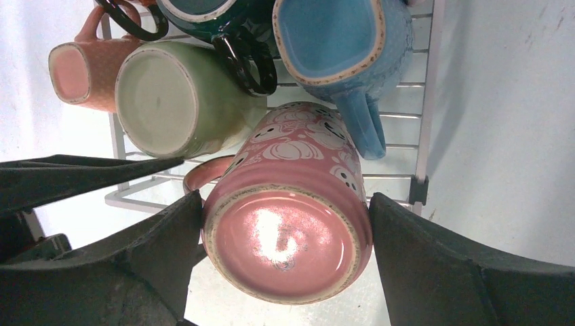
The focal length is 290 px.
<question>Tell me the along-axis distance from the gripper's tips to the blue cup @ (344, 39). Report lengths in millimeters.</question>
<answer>48 mm.</answer>
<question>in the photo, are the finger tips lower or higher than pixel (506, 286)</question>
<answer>Higher.</answer>
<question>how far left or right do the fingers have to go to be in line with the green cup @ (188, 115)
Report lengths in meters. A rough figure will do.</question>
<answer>Left: 0.06 m.</answer>
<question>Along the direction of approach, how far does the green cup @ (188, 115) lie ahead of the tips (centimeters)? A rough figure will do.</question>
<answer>6 cm.</answer>
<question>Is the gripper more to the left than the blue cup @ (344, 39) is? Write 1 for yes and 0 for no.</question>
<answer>1</answer>
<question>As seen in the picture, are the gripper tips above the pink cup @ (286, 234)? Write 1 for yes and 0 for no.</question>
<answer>1.</answer>
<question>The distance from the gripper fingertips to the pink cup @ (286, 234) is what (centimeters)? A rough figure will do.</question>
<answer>3 cm.</answer>
